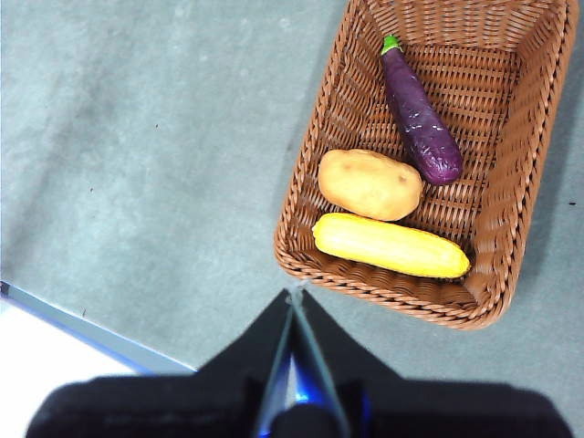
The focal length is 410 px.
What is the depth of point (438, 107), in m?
0.399
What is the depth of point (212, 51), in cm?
52.0
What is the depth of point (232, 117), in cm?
48.7
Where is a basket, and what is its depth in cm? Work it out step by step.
Position in the image: (511, 182)
Edges: (311, 115), (542, 170)
Size in the image = sqrt((542 - 311)^2 + (170 - 115)^2) = 237 px
Actual size: about 18.8 cm
Depth = focal length * actual size / size in the image = 410 * 18.8 / 237 = 32.5 cm
